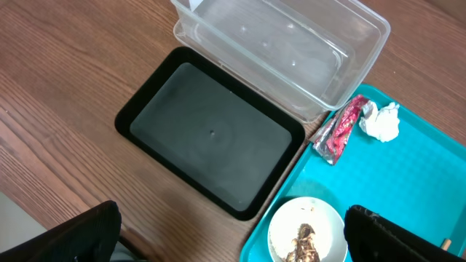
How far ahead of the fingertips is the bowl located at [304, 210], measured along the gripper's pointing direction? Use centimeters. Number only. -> 21.8
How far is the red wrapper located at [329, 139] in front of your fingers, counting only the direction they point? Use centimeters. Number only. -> 28.4
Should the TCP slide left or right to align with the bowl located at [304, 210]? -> right
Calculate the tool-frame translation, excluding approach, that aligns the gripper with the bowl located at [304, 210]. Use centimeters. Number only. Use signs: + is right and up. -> (11.6, -21.3)
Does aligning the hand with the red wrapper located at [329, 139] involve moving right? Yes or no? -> Yes.
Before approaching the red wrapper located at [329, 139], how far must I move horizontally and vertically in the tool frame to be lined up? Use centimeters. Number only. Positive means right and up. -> (16.3, -11.7)
